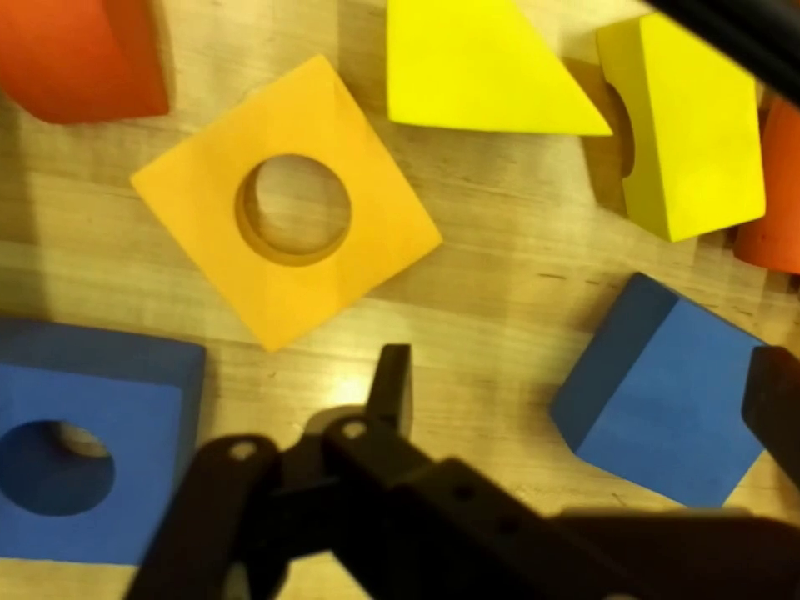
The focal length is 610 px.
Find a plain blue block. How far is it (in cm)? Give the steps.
Location: (675, 409)
Endpoints: (584, 350), (761, 451)
Size in the image = sqrt((761 - 584)^2 + (451 - 350)^2) = 204 px
Physical size: about 8.4 cm
Distance from the camera = focal length * physical size / size in the image = 610 * 8.4 / 204 = 25.1 cm
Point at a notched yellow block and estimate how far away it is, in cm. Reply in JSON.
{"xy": [706, 133], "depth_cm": 20.8}
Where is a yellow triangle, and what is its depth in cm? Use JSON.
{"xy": [476, 75], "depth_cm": 19.2}
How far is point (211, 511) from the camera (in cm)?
9.0
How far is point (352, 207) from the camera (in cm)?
21.1
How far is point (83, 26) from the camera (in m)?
0.17
